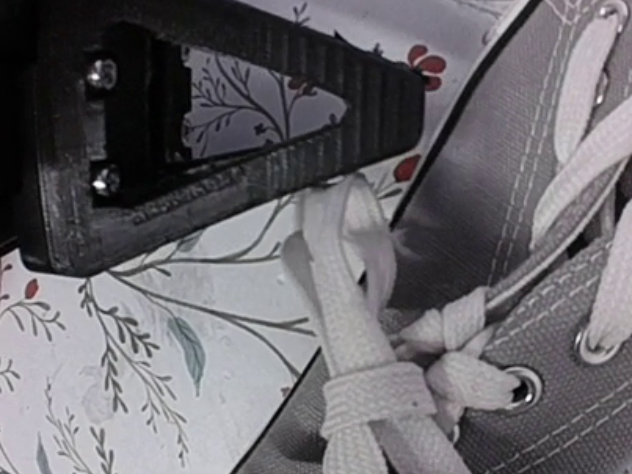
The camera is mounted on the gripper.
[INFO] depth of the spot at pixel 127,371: 18 centimeters.
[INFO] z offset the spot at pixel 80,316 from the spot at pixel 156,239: 9 centimeters.
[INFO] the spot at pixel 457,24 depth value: 14 centimeters.
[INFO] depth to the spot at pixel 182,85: 13 centimeters.
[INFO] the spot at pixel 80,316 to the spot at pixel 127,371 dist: 3 centimeters.
